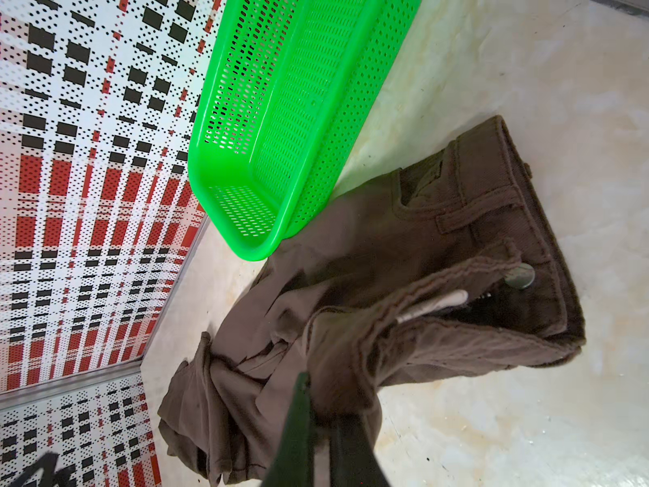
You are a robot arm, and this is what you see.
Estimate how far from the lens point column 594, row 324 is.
8.0 in
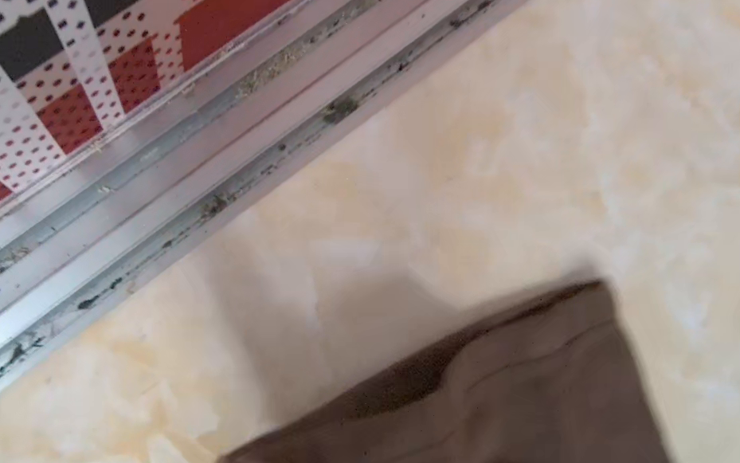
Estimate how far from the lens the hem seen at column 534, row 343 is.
7.7 in
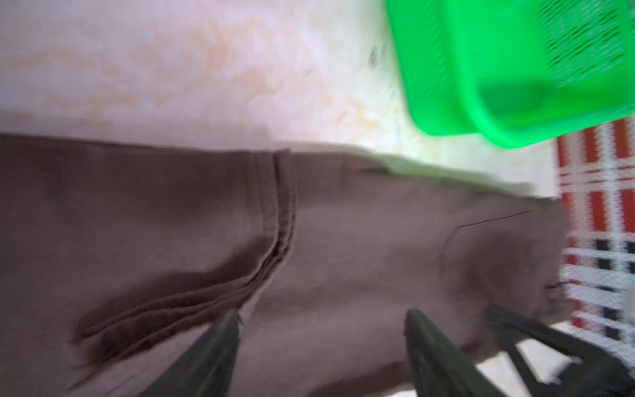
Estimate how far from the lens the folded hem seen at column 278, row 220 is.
7.4 in
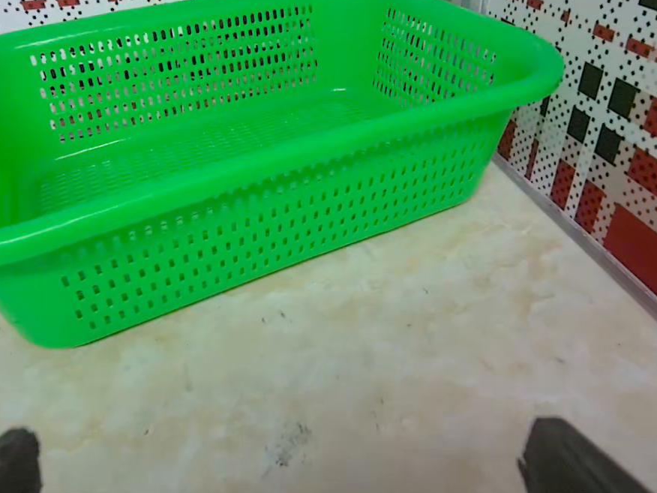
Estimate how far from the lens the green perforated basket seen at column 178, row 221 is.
9.1 in
